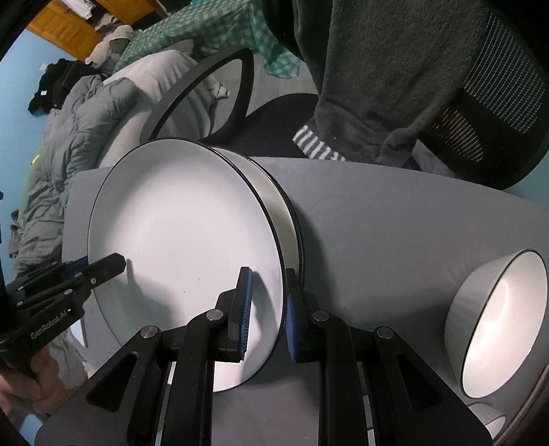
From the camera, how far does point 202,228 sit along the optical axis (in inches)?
5.37

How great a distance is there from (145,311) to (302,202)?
0.505 ft

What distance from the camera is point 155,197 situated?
0.14m

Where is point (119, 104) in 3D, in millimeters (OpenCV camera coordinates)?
(-514, -403, 491)

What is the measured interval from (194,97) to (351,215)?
96.9 cm

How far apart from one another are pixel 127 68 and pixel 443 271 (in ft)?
4.13

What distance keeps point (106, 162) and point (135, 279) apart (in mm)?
677

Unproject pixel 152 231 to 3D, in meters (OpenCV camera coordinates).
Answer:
(-0.095, 0.007, 0.147)

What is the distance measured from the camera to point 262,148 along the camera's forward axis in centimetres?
41.4

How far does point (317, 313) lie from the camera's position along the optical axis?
0.08 metres

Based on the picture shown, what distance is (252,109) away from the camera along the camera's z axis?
0.93 m

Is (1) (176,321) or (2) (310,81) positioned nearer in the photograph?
(1) (176,321)

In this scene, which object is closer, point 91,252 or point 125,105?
point 91,252

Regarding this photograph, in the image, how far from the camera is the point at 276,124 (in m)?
0.41

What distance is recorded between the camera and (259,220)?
4.52 inches

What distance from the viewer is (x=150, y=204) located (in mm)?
145

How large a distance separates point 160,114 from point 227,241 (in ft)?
1.02

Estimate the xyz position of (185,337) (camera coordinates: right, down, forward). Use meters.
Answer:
(-0.030, 0.039, 0.061)

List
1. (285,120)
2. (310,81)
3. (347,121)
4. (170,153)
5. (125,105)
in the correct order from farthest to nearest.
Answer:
(310,81), (125,105), (285,120), (347,121), (170,153)

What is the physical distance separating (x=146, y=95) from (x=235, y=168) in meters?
0.79

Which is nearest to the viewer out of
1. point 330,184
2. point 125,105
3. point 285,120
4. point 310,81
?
point 330,184

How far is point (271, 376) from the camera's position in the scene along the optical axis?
0.490 feet

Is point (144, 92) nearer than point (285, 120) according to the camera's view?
No
